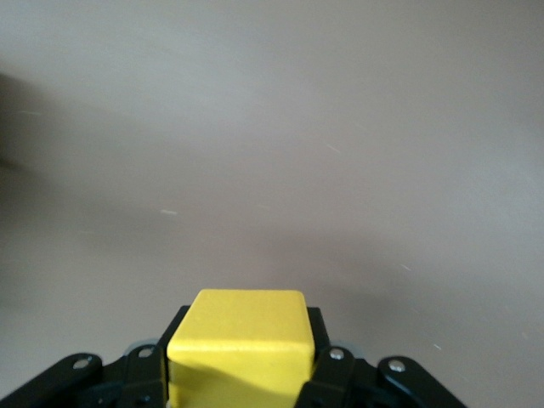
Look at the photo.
depth order the point at x=36, y=155 vs the point at x=263, y=345 - farther ... the point at x=36, y=155
real distance the point at x=287, y=153 to the point at x=263, y=345 ... 26 cm
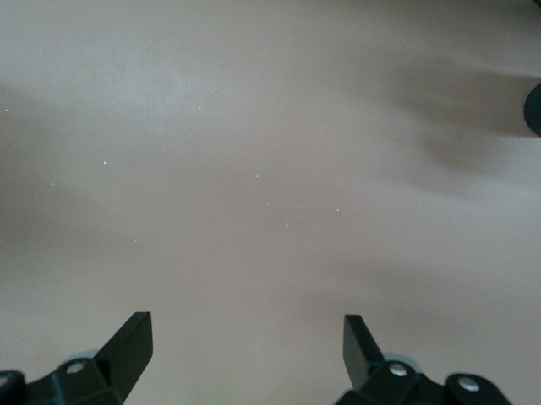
real distance the point at x=352, y=198 to the point at x=325, y=302 ... 20 cm
